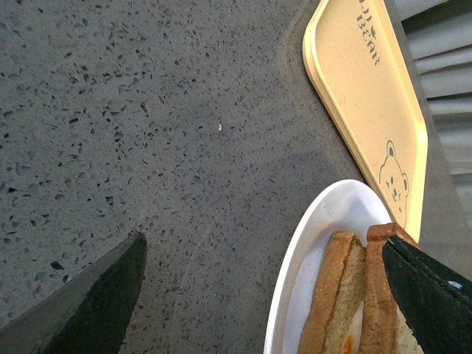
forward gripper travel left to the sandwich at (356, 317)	3.7 cm
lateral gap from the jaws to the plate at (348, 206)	right 6.8 cm
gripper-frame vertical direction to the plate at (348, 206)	down
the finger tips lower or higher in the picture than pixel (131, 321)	higher
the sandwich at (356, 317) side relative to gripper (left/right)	right
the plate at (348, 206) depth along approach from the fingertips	8.6 cm
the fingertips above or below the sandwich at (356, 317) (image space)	above
